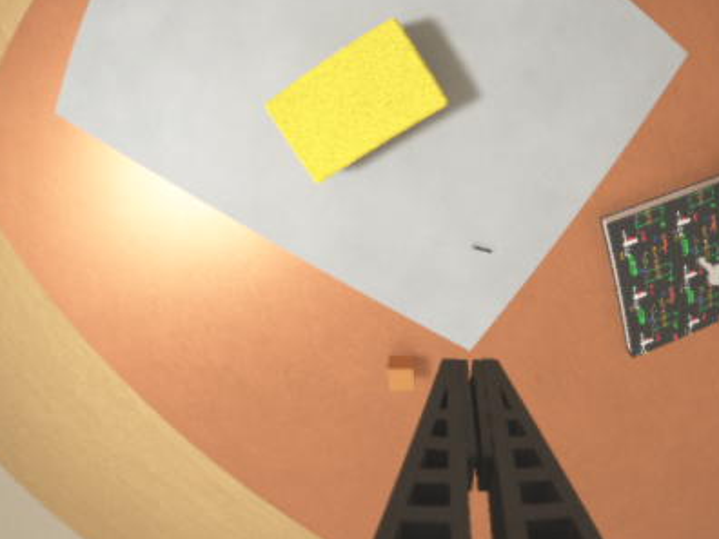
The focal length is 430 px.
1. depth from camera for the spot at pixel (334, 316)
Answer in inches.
Roughly 16.1 inches from the viewpoint.
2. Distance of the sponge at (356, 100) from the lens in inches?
Roughly 11.2 inches.
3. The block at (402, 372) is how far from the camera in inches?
Around 15.6 inches.
